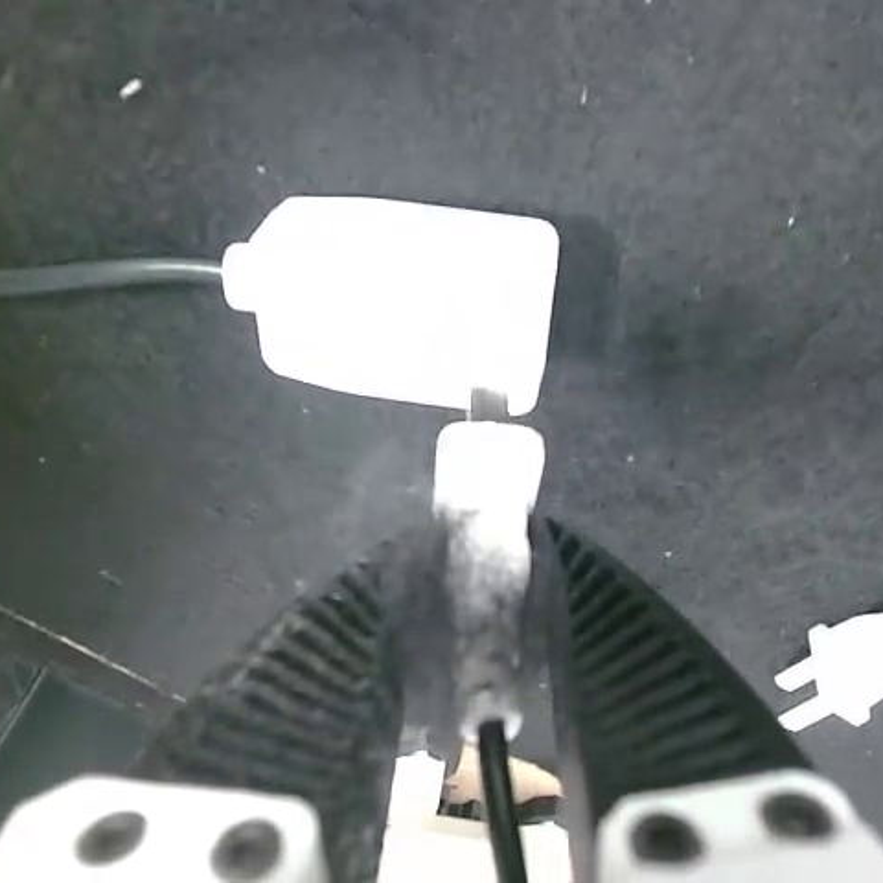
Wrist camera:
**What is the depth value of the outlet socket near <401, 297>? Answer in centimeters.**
13.5

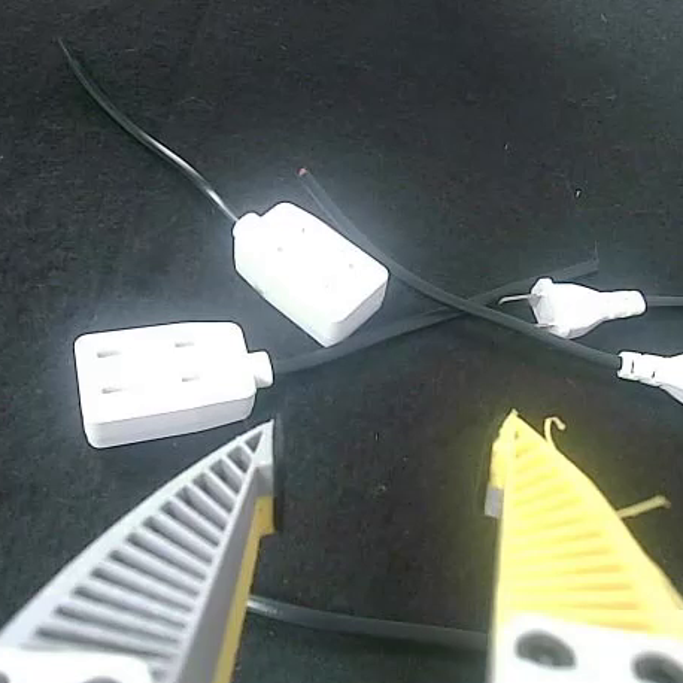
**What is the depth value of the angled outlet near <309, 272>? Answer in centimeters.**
22.0

